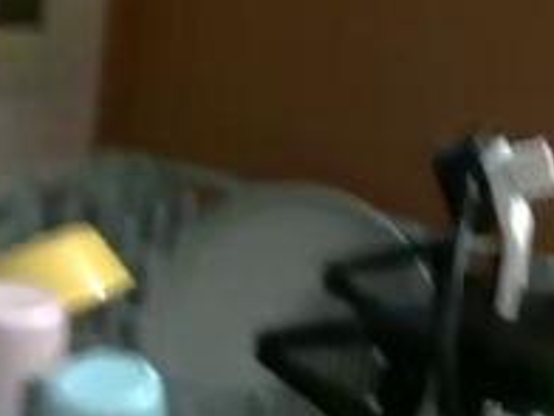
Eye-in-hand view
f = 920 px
Operator: Report the depth value at the spot at [391, 403]. Use a full sentence.
Robot: The camera is separated from the spot at [391, 403] by 38.4 centimetres.
Operator: Checking: how far is the spot at [233, 137] from my camera right now? Use a full sentence.
Robot: The spot at [233, 137] lies at roughly 109.2 centimetres from the camera.
Operator: If I'm looking through this camera, how far away is the spot at [255, 148]? Use a full sentence.
Robot: Relative to the camera, the spot at [255, 148] sits at a depth of 108.2 centimetres.
Operator: Find the distance between the spot at [416, 66] and the camera. Tell me briefly.
Robot: The depth of the spot at [416, 66] is 97.5 centimetres.
Operator: The spot at [63, 60] closer than 300 centimetres to the lens? Answer yes or no.
Robot: Yes.
Operator: Estimate how far from the lens the spot at [317, 83] is. Use a full sentence.
Robot: The picture puts the spot at [317, 83] at a depth of 103.0 centimetres.
Operator: So how far is the spot at [233, 137] from the spot at [63, 60]? Use a full sentence.
Robot: As the crow flies, the spot at [233, 137] to the spot at [63, 60] is 20.5 centimetres.
